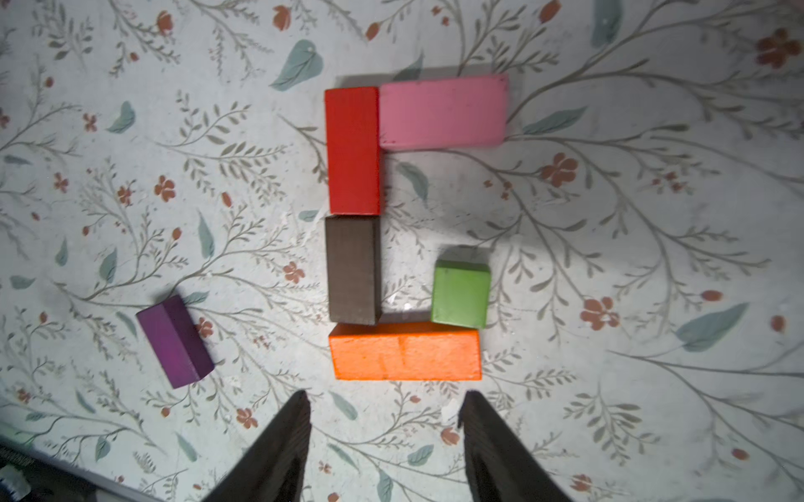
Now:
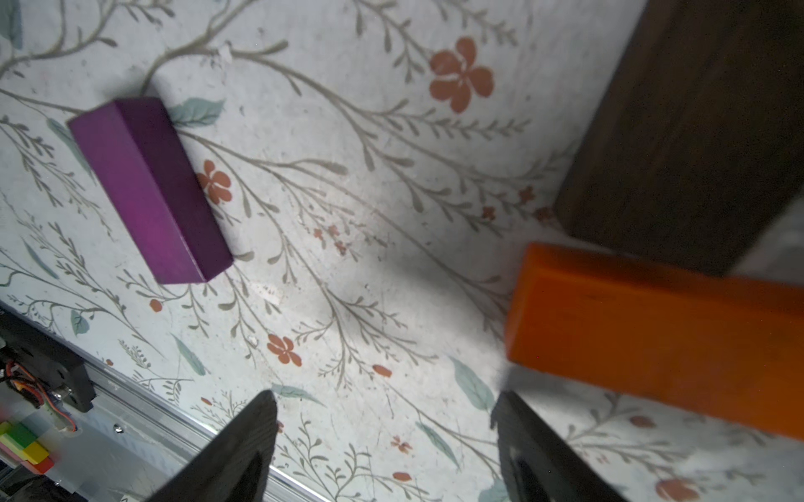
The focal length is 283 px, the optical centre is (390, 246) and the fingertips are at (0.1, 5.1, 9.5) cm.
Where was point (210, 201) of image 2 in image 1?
[202, 337]
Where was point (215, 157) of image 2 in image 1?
[204, 315]
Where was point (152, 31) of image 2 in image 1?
[177, 270]
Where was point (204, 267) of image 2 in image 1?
[199, 371]
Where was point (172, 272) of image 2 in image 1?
[181, 379]
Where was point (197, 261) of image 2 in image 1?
[195, 369]
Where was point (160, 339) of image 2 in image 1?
[165, 440]
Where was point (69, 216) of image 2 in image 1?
[116, 364]
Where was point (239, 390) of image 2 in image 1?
[221, 465]
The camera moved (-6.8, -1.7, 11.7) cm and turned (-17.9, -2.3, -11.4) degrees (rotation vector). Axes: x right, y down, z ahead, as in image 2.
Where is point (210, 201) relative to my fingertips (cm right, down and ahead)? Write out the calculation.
In image 1: (202, 337)
Lens distortion: small
Without the rotation = (202, 337) rotated by (17.9, 2.3, 11.4) degrees = (218, 210)
Shift in y = 210 - 201 = 9 px, too small to triangulate
Estimated depth: about 10.6 cm
Right of the camera = (x - centre x) * depth / focal length = (210 - 390) * 10.6 / 283 = -6.7 cm
Down from the camera = (y - centre y) * depth / focal length = (201 - 246) * 10.6 / 283 = -1.7 cm
Offset = (right, down, depth) - fingertips = (-6.7, -1.7, 10.6) - (0.1, 5.1, 9.5) = (-6.8, -6.8, 1.1) cm
Would closing now pinch that exact spot? no
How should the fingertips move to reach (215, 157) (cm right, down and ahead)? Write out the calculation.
In image 1: (204, 315)
Lens distortion: small, but non-square pixels can throw off triangulation
Estimated depth: about 9.7 cm
Right of the camera: about -6.0 cm
Down from the camera: about -2.8 cm
Offset = (right, down, depth) - fingertips = (-6.0, -2.8, 9.7) - (0.1, 5.1, 9.5) = (-6.1, -7.9, 0.2) cm
Would closing now pinch that exact spot? no
